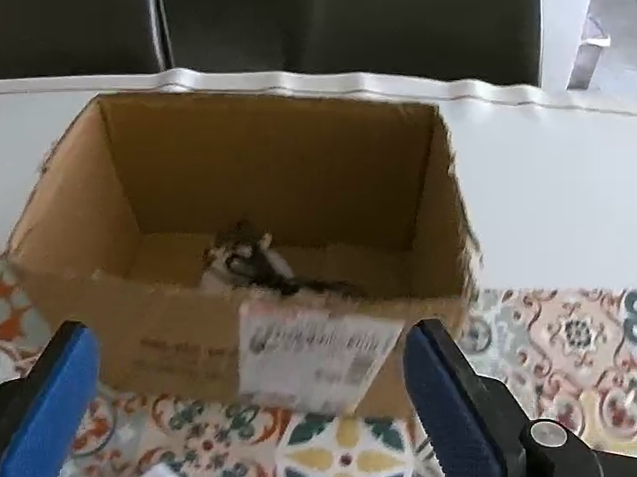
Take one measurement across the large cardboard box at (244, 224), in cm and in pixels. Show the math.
Physical size ≈ 19.2 cm
Edge pixels: (233, 399), (253, 95)
Size in the image = √((253 − 233)² + (399 − 95)²) = 305 px
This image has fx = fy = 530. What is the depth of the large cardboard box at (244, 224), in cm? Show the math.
Depth = focal length × physical size / size in the image = 530 × 19.2 / 305 = 33.4 cm
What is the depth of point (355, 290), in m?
0.39
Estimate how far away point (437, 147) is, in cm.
30.8
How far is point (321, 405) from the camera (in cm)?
30.4
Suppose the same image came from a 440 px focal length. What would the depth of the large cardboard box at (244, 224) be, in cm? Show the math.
Depth = focal length × physical size / size in the image = 440 × 19.2 / 305 = 27.7 cm
